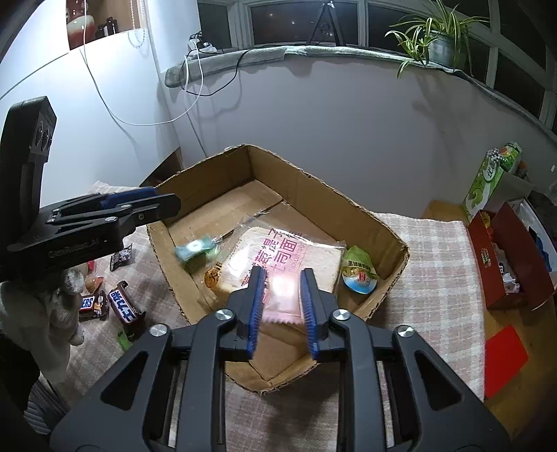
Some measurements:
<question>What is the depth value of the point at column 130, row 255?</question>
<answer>That's 24.1 cm.</answer>
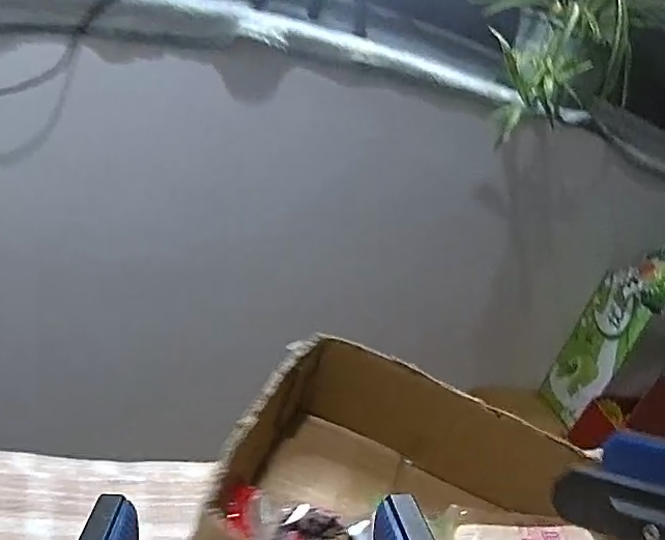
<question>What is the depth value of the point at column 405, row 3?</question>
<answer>That's 140.3 cm.</answer>
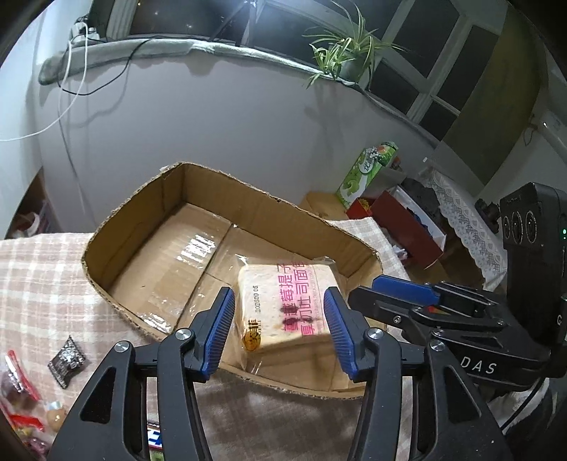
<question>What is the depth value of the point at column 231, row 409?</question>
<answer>That's 13.9 cm.</answer>
